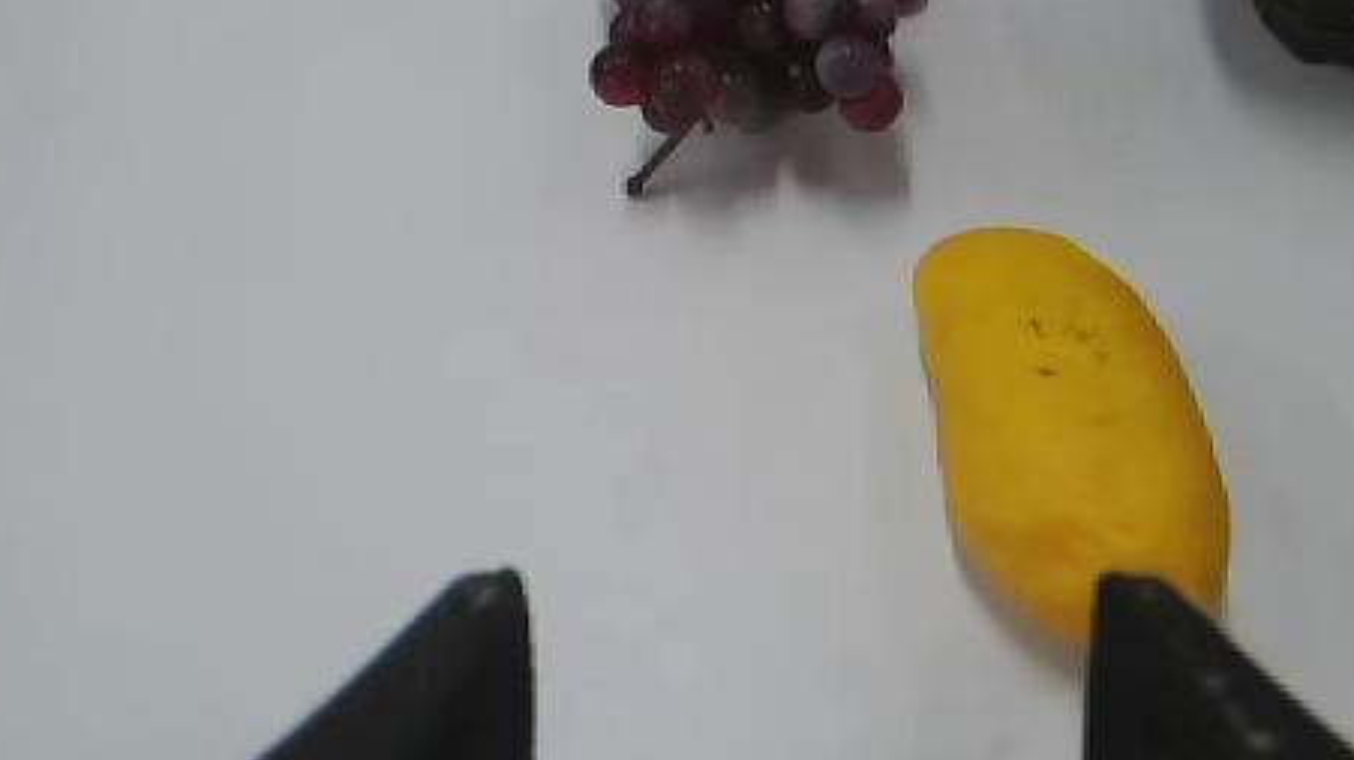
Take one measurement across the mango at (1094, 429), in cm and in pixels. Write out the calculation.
Physical size ≈ 6.1 cm
Edge pixels: (940, 474), (1199, 400)
Apparent size = √((1199 - 940)² + (474 - 400)²) = 269 px
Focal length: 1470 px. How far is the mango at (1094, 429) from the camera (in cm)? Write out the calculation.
Depth = focal length × physical size / apparent size = 1470 × 6.1 / 269 = 33.3 cm
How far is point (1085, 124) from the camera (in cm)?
44.0
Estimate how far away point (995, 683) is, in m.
0.334
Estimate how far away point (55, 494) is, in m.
0.370
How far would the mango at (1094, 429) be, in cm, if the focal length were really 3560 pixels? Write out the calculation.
Depth = focal length × physical size / apparent size = 3560 × 6.1 / 269 = 80.7 cm
